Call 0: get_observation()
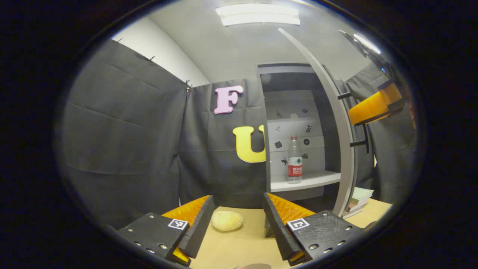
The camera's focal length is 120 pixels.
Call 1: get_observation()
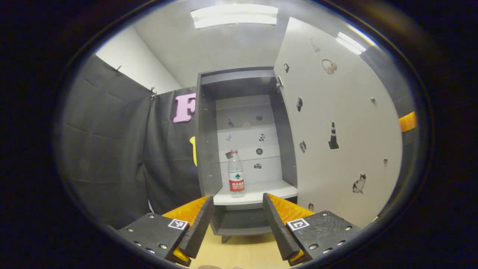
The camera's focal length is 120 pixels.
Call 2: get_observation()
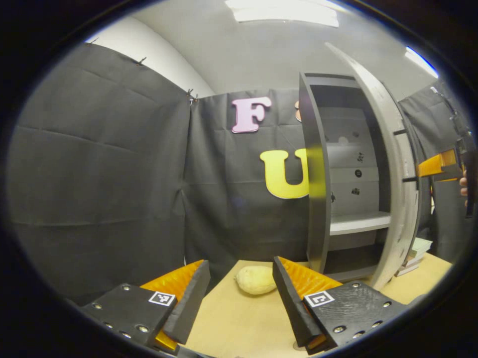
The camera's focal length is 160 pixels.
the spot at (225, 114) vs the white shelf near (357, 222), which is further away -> The spot at (225, 114)
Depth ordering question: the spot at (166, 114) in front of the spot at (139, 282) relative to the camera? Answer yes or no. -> No
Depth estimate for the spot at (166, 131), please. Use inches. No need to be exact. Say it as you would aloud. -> Thirty-seven inches
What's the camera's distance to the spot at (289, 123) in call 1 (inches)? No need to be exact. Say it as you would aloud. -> Nineteen inches
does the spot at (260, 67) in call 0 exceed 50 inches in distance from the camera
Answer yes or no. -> No
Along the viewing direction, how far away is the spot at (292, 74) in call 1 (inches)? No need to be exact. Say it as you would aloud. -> Thirteen inches
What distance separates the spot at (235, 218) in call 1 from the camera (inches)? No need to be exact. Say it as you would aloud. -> Twenty-one inches
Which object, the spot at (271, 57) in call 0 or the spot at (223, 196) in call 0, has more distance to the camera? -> The spot at (271, 57) in call 0
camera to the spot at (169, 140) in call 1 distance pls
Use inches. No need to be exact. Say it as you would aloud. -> Thirty-seven inches
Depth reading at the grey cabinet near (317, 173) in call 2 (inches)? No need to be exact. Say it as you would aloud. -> Twenty-one inches
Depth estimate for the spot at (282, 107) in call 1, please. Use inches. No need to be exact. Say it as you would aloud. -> Twenty-one inches
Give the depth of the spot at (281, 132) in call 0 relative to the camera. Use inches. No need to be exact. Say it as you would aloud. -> Twenty-eight inches
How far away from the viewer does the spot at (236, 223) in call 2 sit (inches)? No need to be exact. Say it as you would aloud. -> Thirty-eight inches
